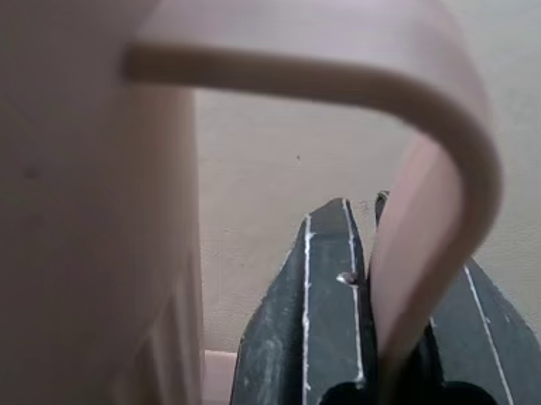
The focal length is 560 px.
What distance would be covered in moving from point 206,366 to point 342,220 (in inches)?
1.45

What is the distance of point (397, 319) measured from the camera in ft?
0.208

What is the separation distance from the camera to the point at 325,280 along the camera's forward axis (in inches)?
2.75

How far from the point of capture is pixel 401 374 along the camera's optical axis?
6.9 centimetres

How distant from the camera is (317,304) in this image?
0.219 feet

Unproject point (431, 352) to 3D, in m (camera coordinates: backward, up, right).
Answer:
(-0.064, -0.017, 0.018)

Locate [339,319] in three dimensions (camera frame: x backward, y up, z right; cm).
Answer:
(-6.5, -1.3, 0.8)

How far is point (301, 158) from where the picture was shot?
0.128m

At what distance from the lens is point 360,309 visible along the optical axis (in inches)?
2.63

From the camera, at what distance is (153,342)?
76 millimetres

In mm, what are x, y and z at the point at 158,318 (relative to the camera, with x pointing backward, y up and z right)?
(-76, -15, -15)

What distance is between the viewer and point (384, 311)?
65 mm

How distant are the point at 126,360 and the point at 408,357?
3.5cm

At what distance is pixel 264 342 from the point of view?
0.065 metres
